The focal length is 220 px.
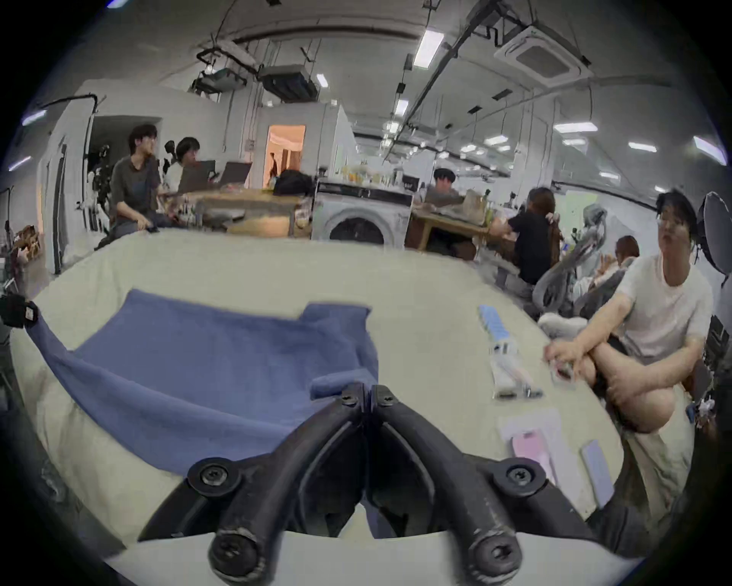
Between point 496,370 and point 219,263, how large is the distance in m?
0.682

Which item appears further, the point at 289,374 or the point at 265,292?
the point at 265,292

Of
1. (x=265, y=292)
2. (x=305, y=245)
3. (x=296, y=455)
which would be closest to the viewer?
(x=296, y=455)

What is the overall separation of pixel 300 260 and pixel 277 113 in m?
6.339

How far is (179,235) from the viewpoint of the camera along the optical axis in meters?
0.636

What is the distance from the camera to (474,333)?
16.12 inches

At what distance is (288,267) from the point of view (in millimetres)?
531

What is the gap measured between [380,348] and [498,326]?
29.8 centimetres

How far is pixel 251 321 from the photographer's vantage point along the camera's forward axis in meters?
0.343

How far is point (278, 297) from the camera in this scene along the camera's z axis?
0.416 metres

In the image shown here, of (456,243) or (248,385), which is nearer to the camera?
(248,385)

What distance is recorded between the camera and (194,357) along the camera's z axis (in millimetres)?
253

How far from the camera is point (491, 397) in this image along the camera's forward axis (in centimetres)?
27.6

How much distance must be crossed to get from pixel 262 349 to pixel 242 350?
3.2 cm

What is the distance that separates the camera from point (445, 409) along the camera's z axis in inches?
10.08

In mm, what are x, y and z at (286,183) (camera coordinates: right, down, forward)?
(-487, -679, 1173)

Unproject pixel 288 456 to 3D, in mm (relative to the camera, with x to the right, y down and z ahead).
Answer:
(-28, 58, 60)

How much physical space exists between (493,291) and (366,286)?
408mm

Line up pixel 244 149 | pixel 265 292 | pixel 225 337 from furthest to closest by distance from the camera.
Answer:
pixel 244 149 → pixel 265 292 → pixel 225 337

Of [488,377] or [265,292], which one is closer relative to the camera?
[488,377]

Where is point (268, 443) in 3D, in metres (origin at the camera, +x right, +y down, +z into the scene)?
(-0.100, 0.153, 0.173)

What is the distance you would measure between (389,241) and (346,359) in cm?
117.6

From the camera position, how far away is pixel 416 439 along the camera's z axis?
0.220ft
